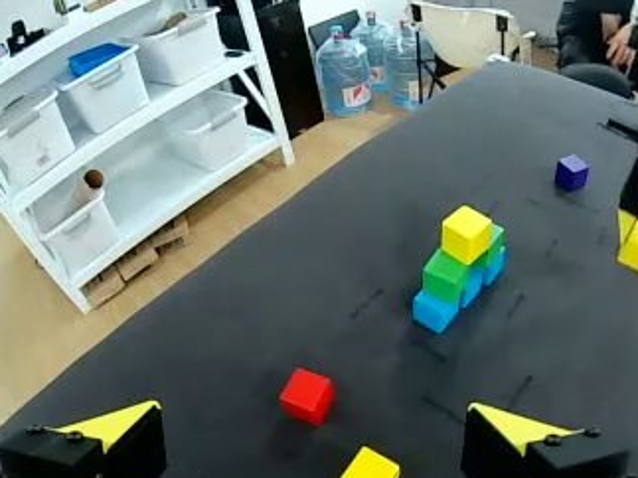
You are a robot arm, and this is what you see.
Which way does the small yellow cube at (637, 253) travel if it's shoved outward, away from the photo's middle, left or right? right
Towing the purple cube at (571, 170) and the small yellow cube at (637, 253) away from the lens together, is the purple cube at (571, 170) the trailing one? no
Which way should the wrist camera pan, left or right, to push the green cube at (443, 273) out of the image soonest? left
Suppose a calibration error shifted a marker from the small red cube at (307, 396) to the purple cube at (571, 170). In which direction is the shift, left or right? right
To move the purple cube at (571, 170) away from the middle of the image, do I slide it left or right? right
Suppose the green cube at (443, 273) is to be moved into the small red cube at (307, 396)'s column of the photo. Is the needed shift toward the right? no
